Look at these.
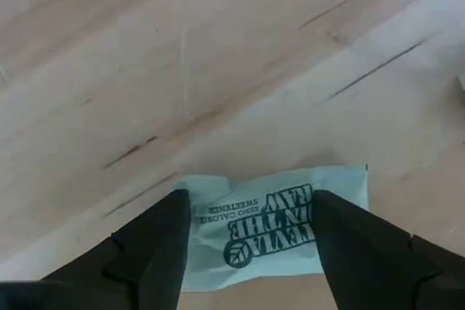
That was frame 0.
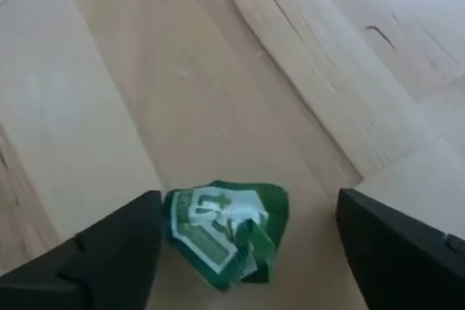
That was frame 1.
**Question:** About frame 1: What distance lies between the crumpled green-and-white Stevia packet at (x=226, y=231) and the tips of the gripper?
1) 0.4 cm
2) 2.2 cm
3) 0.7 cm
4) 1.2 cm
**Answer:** 2

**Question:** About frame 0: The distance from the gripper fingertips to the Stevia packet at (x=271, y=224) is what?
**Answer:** 0.9 cm

